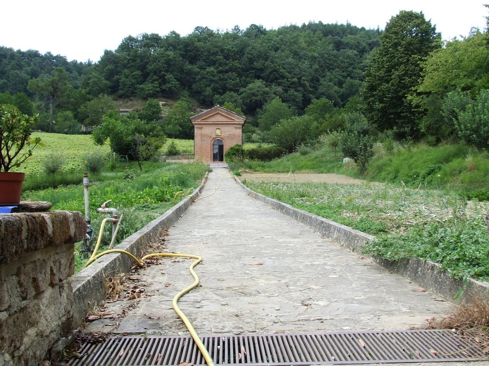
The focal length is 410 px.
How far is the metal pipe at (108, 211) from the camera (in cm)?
612.5
